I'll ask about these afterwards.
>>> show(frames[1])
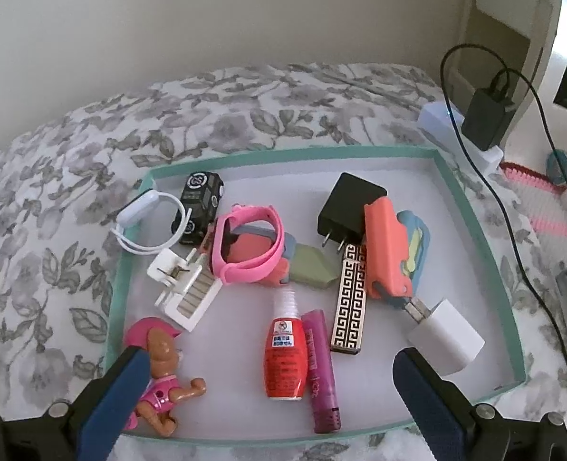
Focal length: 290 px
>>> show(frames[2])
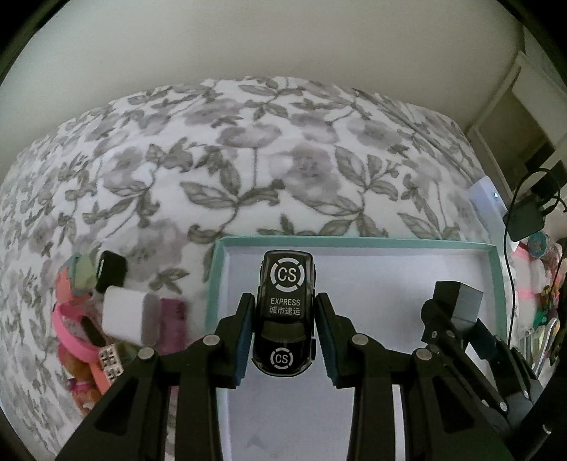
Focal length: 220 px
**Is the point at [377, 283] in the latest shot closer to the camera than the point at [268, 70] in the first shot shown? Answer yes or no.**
Yes

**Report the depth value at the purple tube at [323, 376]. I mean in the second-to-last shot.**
16.2 centimetres

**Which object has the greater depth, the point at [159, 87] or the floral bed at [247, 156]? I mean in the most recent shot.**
The point at [159, 87]

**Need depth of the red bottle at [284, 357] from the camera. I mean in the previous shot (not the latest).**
16.5 centimetres

